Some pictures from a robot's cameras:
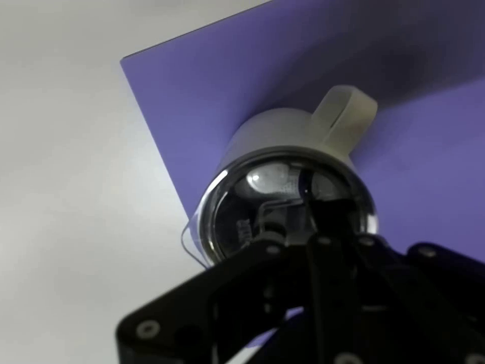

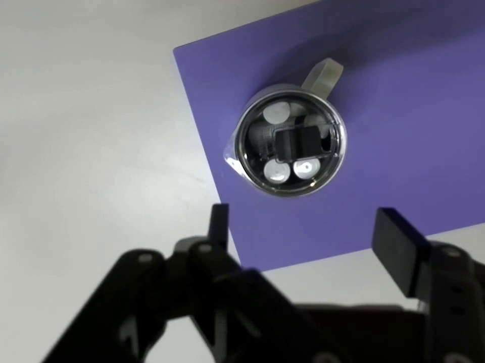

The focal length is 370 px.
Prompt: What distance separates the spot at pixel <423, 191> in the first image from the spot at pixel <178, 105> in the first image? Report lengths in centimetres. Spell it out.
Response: nineteen centimetres

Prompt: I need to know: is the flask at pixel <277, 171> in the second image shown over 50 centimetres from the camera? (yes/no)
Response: no

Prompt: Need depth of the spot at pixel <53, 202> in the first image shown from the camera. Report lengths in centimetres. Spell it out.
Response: thirty centimetres

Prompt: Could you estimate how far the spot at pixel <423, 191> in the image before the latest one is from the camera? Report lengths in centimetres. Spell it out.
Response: twenty-seven centimetres

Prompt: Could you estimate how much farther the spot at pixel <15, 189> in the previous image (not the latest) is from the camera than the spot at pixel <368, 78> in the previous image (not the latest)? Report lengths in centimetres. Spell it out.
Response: six centimetres

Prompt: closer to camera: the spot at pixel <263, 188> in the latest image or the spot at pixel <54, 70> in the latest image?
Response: the spot at pixel <263, 188> in the latest image

